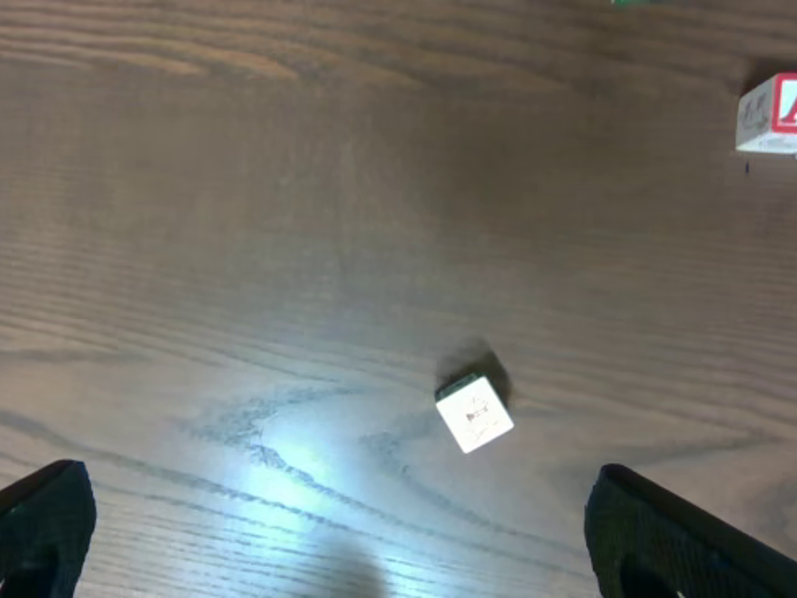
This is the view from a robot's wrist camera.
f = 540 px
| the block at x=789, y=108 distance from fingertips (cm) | 30.7 |
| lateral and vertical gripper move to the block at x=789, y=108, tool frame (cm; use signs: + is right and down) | (22.4, -4.1) |
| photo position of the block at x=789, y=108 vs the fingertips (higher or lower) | higher |
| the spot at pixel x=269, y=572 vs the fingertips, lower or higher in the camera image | lower |
